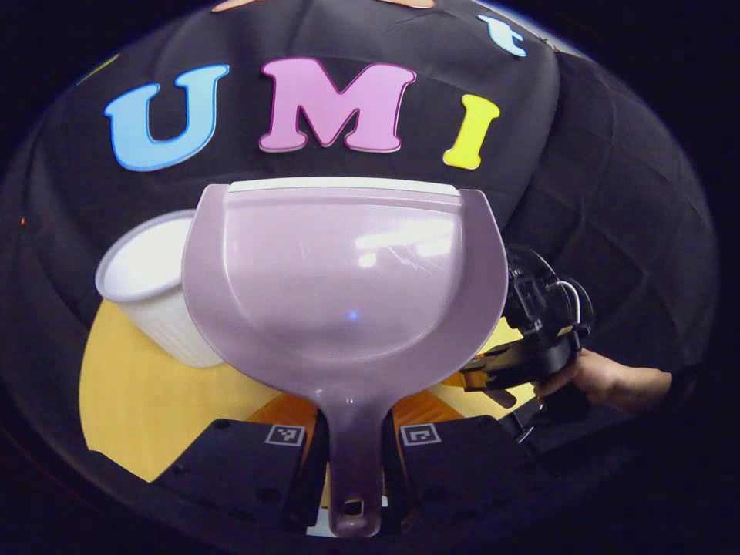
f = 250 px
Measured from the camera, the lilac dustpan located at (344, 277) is 0.149 metres away.
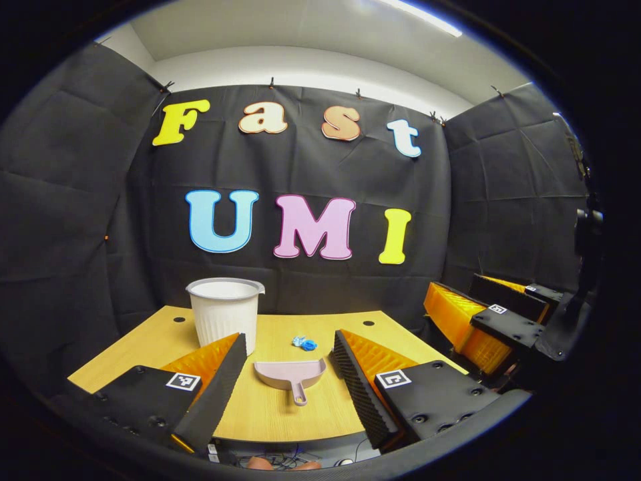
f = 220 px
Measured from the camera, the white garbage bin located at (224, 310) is 0.476 metres away.
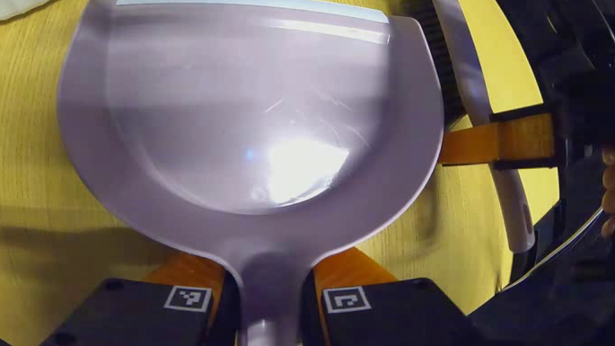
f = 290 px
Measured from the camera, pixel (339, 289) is 0.086 metres away.
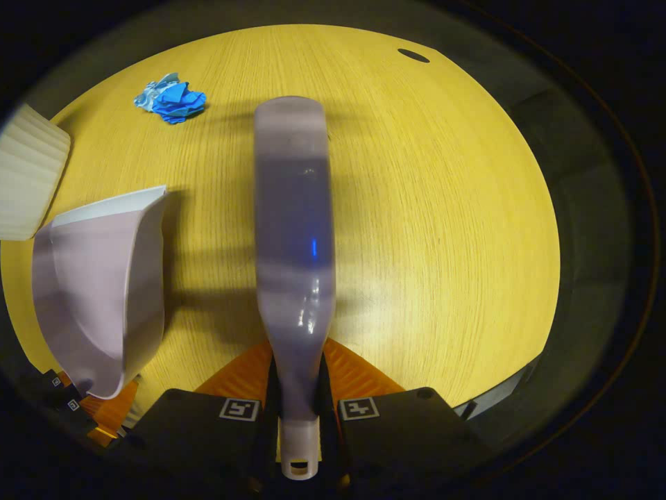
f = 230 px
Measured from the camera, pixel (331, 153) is 0.141 metres away.
